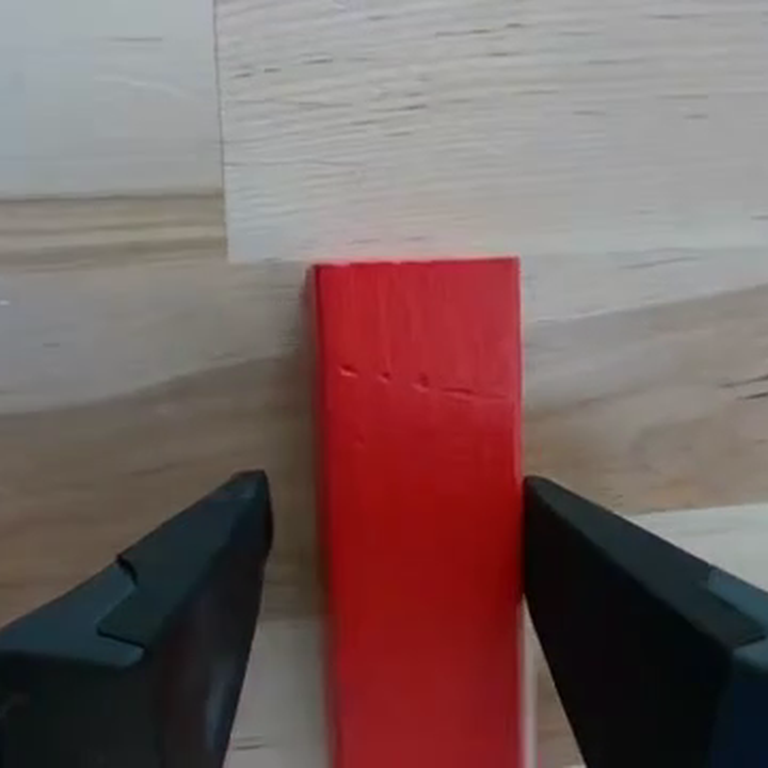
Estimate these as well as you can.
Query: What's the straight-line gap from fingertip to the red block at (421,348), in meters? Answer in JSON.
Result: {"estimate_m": 0.029}
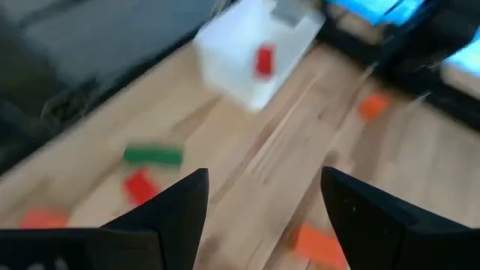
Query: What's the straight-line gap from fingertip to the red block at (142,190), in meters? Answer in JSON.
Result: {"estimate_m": 0.224}
